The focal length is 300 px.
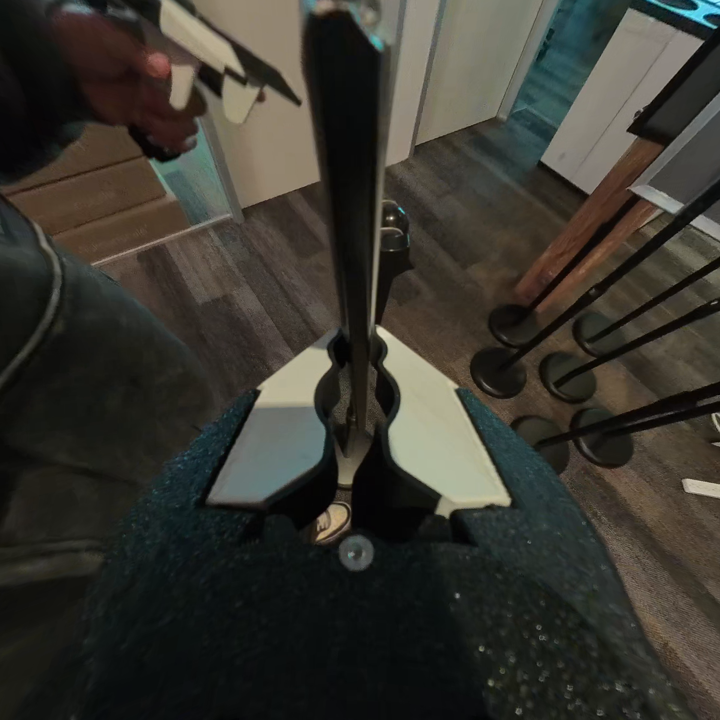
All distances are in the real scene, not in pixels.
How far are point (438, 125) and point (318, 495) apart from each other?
2.633 metres

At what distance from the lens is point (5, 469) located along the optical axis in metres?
0.148

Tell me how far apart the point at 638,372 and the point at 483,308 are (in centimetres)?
75.8

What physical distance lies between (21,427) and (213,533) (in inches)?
6.99

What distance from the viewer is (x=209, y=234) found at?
5.309 feet

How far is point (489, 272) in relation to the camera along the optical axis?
1625mm

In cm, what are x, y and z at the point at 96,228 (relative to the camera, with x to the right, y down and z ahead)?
(-119.3, -59.6, 136.6)

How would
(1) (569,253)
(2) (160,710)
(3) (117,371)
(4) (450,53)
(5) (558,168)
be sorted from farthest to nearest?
1. (5) (558,168)
2. (4) (450,53)
3. (1) (569,253)
4. (3) (117,371)
5. (2) (160,710)

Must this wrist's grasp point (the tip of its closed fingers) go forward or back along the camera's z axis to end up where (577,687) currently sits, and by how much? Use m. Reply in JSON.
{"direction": "back", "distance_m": 0.114}

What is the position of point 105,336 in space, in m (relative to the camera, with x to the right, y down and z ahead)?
(-0.175, -0.016, 0.207)

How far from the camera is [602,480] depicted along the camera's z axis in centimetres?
118.5

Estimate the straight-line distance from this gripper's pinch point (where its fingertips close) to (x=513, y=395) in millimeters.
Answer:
1324

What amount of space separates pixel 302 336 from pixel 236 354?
0.967 feet

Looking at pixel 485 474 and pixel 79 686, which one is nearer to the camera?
pixel 79 686

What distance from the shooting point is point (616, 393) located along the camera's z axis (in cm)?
135.5

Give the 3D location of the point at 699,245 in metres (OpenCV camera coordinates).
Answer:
(2.060, -0.692, 1.831)

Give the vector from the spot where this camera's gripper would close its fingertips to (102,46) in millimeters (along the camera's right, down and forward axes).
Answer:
(-207, -239, 92)

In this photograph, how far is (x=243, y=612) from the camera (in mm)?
45

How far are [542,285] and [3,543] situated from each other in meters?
1.693

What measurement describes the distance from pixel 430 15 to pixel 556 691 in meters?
2.177

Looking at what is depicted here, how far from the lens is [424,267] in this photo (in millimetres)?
1613

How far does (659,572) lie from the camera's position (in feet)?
3.471

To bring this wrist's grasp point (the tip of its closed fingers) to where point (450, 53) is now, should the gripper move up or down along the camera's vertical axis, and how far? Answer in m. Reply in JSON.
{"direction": "up", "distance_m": 1.722}

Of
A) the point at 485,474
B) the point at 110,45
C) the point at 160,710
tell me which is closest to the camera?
the point at 160,710

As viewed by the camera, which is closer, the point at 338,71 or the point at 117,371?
the point at 338,71

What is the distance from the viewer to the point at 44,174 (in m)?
1.152
